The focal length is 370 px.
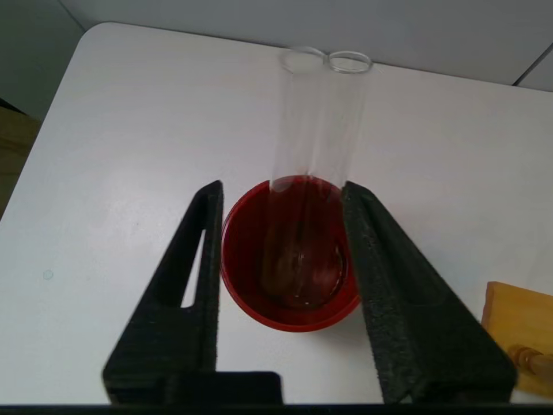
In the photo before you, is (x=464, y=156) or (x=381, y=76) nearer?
(x=464, y=156)

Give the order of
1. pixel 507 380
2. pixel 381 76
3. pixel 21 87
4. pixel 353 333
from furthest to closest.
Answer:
pixel 21 87 > pixel 381 76 > pixel 353 333 > pixel 507 380

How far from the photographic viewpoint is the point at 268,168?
0.311 meters

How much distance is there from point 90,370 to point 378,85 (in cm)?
32.8

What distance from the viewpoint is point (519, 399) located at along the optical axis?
25.2 centimetres

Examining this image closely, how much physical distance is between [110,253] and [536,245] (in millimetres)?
324

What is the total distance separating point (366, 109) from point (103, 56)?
25.9cm

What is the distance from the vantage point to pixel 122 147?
12.82 inches

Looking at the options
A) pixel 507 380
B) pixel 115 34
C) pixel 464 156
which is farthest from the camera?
pixel 115 34

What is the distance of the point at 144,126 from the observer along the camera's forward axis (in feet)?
1.082

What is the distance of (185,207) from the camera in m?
0.306

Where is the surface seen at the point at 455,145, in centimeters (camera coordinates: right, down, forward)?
(14.1, -4.9, 30.2)

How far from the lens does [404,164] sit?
301mm

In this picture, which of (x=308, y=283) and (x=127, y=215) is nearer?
(x=308, y=283)

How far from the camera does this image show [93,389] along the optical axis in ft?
0.891

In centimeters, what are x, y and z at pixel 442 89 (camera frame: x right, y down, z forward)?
(13.7, -9.8, 31.5)

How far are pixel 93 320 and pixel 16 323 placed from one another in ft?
0.222

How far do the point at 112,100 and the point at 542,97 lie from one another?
0.368 meters

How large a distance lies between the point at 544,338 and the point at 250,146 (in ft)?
0.810

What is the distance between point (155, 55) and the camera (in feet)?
1.149

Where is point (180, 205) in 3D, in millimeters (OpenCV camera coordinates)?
(-81, -2, 307)

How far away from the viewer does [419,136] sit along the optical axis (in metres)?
0.306

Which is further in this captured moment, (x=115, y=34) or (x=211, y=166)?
(x=115, y=34)
